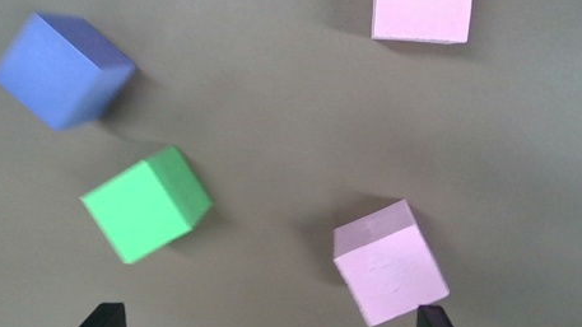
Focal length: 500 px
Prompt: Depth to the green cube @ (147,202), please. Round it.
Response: 36 cm

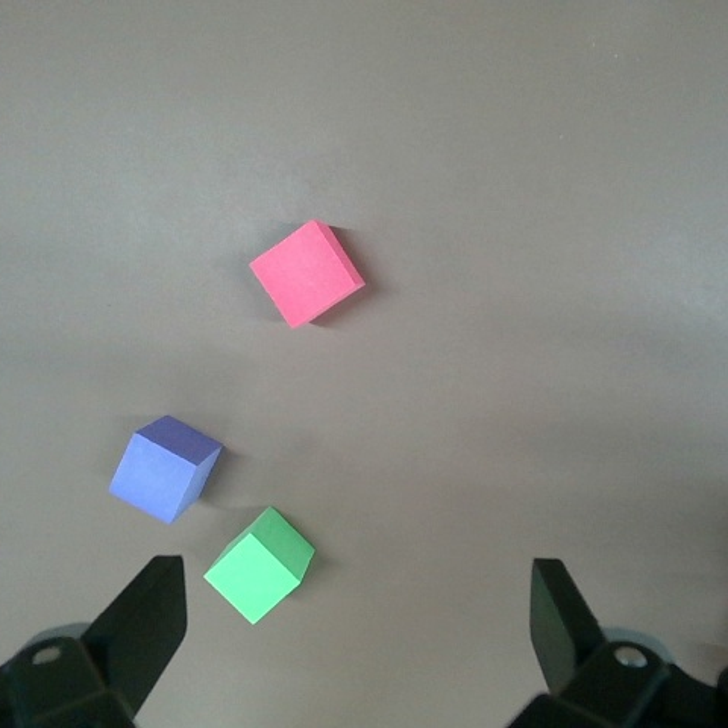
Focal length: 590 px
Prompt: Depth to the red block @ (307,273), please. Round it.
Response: 45 cm

